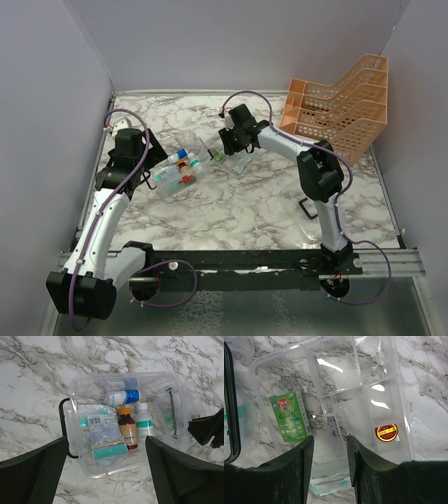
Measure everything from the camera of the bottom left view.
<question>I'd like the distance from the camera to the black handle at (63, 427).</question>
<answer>29.9 cm</answer>
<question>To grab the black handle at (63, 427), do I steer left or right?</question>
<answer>Left</answer>
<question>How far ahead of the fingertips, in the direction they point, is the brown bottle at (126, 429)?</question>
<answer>10.9 cm</answer>
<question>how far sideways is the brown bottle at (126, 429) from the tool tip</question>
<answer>3.9 cm to the right</answer>
